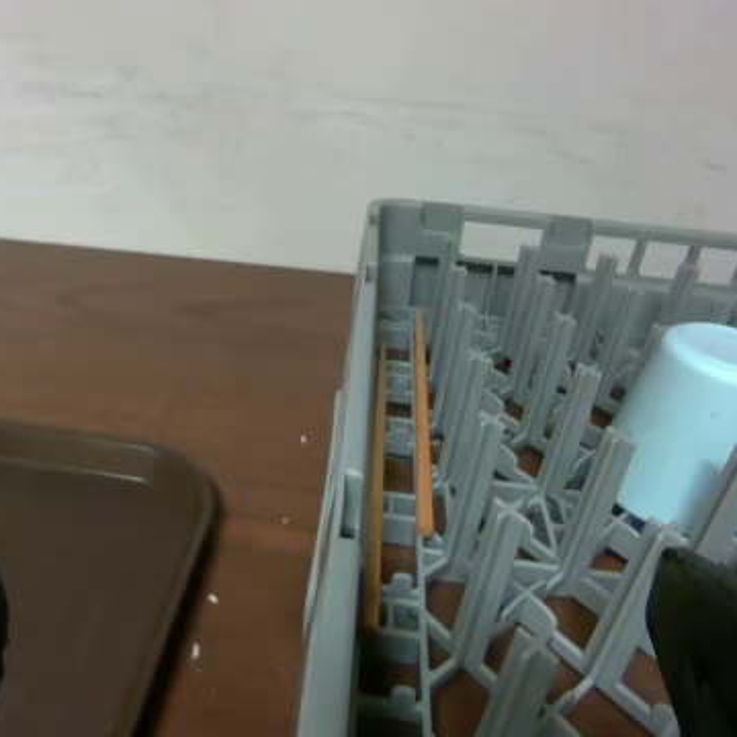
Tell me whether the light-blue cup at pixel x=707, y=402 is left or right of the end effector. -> right
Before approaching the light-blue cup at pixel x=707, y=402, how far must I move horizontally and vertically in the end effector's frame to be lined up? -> 173 millimeters right; 64 millimeters down
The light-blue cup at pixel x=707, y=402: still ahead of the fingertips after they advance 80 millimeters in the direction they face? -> yes
